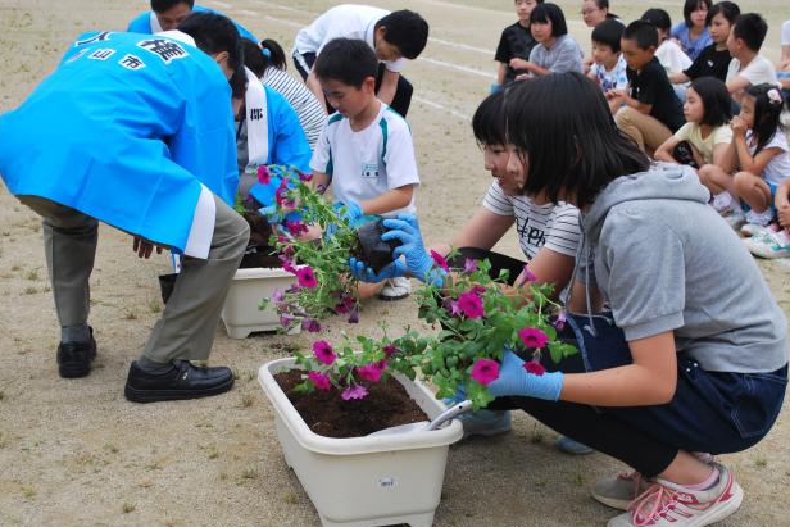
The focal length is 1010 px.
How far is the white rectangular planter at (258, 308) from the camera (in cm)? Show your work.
Edge pixels: (231, 282), (295, 282)
True size ~ 25.5 cm
Size in pixels = 295 - 231 = 64 px
Depth = focal length * true size / size in pixels = 1010 * 25.5 / 64 = 402.4 cm
